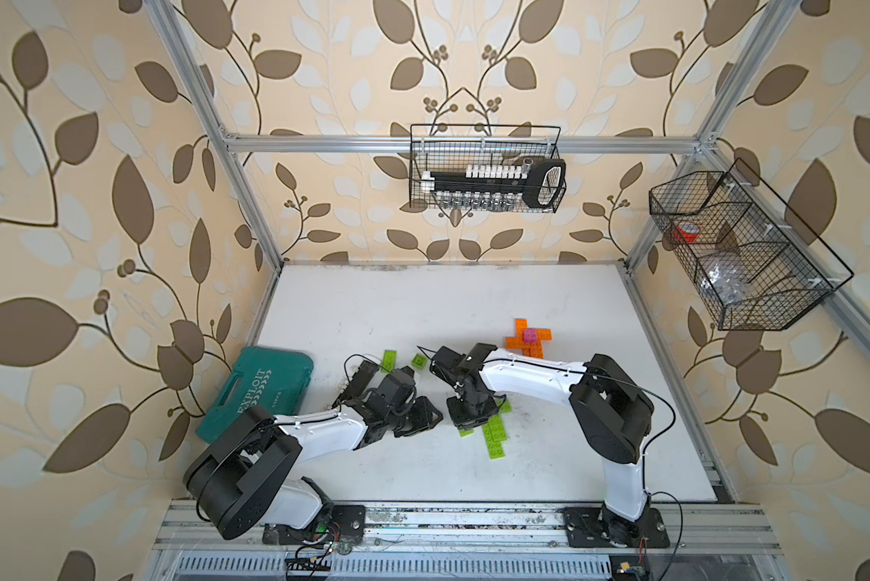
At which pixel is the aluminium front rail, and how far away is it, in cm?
(210, 527), 76.4 cm
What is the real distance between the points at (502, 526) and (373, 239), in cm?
85.3
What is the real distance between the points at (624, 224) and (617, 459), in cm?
84.3
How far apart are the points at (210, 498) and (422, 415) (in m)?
0.43
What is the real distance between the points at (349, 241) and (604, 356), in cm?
88.1
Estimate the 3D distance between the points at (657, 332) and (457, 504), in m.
0.78
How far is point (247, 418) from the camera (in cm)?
47.7
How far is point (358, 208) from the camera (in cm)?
109.7
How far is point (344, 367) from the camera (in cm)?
78.5
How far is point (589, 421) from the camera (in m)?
0.50
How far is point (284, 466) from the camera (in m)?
0.45
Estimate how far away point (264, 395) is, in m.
0.89
